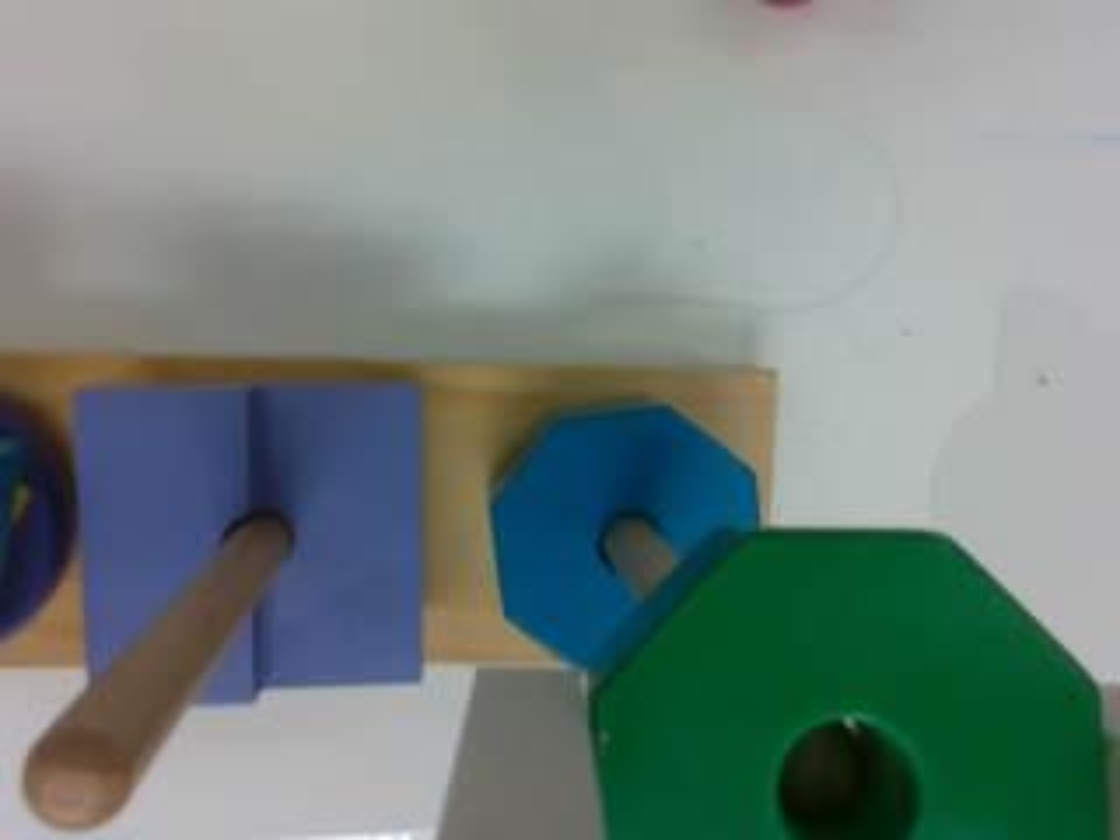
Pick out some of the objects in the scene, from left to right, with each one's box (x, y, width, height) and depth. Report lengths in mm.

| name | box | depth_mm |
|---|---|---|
| wooden peg board | [0, 354, 777, 311] | 302 |
| purple round block | [0, 396, 74, 244] | 282 |
| teal block | [0, 438, 24, 146] | 246 |
| purple rectangular block | [74, 385, 350, 319] | 255 |
| blue octagonal block | [490, 402, 270, 266] | 273 |

